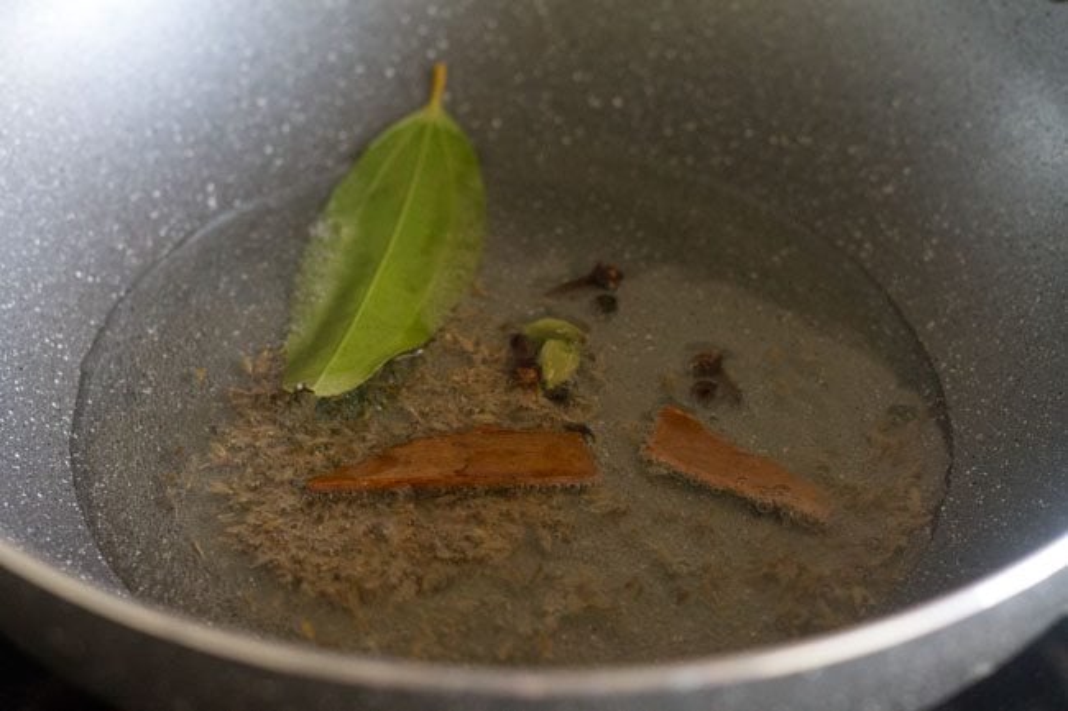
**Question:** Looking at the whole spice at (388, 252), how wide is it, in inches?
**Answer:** approx. 1.2 inches

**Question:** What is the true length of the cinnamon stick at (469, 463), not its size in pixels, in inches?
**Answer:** approx. 2.0 inches

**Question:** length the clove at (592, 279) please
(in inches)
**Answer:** approx. 0.6 inches

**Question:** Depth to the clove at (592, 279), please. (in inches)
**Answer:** approx. 15.2 inches

